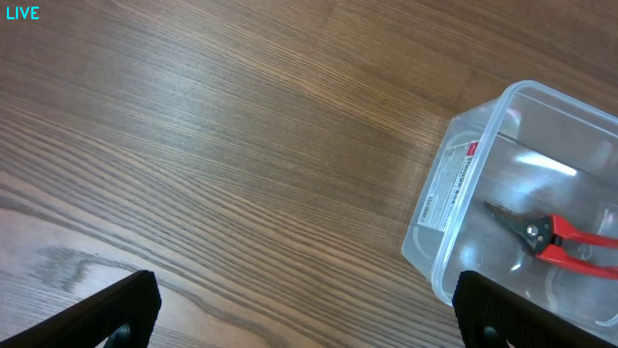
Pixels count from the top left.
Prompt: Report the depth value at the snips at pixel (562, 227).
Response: 32.4 centimeters

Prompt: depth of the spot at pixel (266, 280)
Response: 32.0 centimeters

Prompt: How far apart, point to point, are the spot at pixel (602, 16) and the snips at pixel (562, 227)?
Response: 24.1 centimeters

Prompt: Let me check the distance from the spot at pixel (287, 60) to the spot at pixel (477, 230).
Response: 27.2 centimeters

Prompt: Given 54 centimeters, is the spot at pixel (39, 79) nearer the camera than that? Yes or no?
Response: yes

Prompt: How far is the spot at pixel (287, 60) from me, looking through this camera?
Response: 31.8 centimeters

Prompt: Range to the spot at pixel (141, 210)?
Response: 30.8 centimeters

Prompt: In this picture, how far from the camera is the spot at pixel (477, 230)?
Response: 33.9 centimeters

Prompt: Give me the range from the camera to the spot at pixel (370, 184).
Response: 32.8 centimeters

